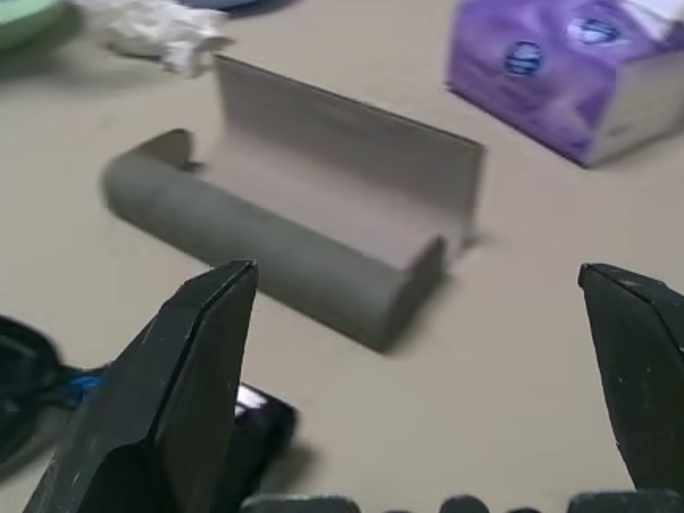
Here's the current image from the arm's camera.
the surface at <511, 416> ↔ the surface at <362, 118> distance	0.15 m
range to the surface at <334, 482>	0.19 m
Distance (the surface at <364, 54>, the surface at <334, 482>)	0.34 m
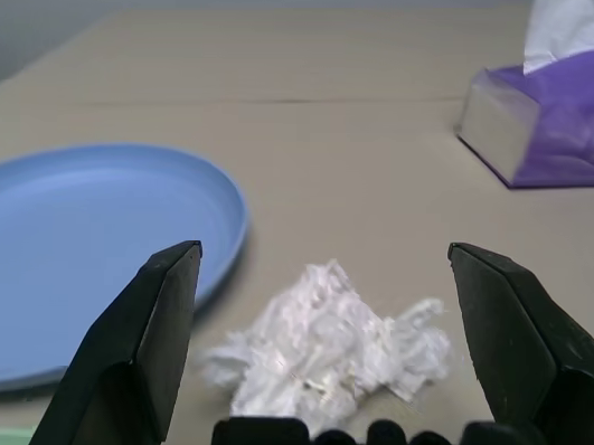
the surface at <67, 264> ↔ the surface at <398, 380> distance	0.17 m
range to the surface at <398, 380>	0.17 m
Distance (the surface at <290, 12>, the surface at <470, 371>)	0.86 m
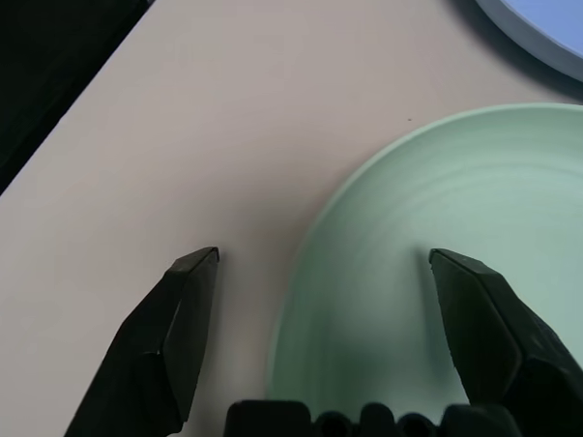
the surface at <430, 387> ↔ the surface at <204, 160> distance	0.11 m
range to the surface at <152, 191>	0.14 m
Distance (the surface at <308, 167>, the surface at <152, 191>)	0.06 m
